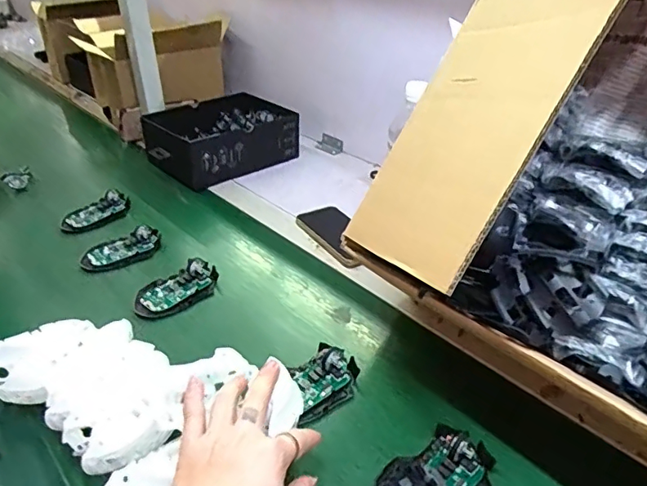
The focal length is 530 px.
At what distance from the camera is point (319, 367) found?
55.1 centimetres

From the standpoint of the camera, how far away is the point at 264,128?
0.940 metres

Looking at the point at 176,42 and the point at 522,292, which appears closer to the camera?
the point at 522,292

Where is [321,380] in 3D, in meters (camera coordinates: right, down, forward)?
(-0.002, 0.141, 0.542)

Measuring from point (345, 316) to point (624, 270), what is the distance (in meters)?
0.309

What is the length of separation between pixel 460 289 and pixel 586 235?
116 millimetres

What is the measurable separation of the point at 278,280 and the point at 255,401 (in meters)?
0.289

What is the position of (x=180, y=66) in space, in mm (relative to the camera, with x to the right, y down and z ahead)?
(-273, -338, 1013)

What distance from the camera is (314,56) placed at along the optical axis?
1.113 m

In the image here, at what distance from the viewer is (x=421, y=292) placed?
47.1 centimetres

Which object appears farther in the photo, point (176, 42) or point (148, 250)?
point (176, 42)

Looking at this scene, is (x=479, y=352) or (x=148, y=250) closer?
(x=479, y=352)

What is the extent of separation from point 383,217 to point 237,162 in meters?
0.497

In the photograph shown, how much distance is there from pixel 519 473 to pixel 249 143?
0.671m

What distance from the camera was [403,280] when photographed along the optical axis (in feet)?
1.591

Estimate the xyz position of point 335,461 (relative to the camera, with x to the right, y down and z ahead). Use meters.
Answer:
(0.011, 0.200, 0.479)

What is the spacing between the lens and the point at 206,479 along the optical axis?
1.184ft

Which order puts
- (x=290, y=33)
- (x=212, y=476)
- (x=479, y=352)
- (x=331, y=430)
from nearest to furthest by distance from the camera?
(x=212, y=476) → (x=331, y=430) → (x=479, y=352) → (x=290, y=33)

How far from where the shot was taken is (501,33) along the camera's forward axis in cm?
45.5

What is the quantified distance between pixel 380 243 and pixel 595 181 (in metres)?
0.186

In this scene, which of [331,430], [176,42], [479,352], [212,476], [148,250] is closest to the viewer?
[212,476]

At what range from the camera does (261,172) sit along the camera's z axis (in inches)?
37.95

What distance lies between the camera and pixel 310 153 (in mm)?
1036
